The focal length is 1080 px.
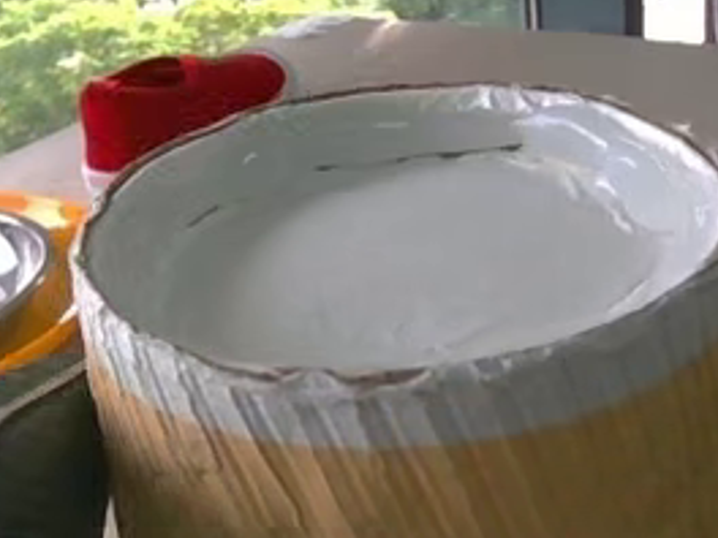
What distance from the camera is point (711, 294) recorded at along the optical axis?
77 millimetres

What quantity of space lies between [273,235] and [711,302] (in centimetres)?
3.7

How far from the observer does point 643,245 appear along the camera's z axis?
0.085 metres

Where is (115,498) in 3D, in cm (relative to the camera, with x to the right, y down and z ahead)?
(-2.0, 1.9, 8.8)

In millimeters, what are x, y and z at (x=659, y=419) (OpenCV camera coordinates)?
(21, 11, 75)

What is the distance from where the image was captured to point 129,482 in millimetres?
83

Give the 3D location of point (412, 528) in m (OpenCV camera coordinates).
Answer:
(0.004, 0.017, 0.071)

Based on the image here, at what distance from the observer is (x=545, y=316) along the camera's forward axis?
76 mm

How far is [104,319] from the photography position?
0.257 ft

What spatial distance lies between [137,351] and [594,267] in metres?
0.035

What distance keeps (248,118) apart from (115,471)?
0.140ft

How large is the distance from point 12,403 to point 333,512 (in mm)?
26

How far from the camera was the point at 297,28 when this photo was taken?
79.2 centimetres

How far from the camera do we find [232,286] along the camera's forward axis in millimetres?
84

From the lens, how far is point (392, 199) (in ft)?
0.337

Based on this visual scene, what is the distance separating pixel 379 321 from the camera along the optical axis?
0.076 m

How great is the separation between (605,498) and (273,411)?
0.077 feet

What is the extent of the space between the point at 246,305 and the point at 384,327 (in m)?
0.012
